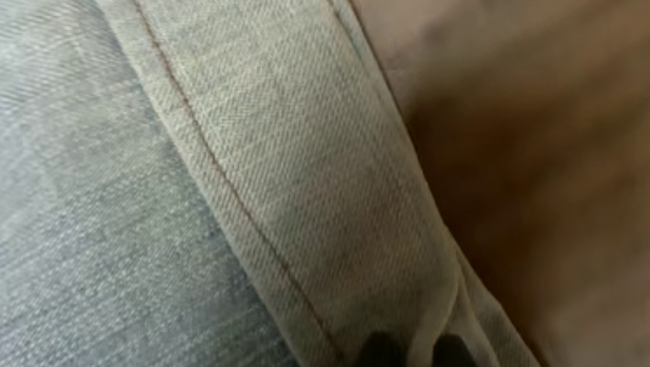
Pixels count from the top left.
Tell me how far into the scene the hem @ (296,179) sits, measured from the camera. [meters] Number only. 0.109
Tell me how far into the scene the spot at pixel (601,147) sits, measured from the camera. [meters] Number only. 0.097
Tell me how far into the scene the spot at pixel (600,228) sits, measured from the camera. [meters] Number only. 0.099
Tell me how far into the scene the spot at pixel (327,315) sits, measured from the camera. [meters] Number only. 0.106
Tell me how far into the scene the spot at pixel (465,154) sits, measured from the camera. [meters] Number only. 0.102
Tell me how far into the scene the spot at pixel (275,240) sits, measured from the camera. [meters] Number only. 0.110
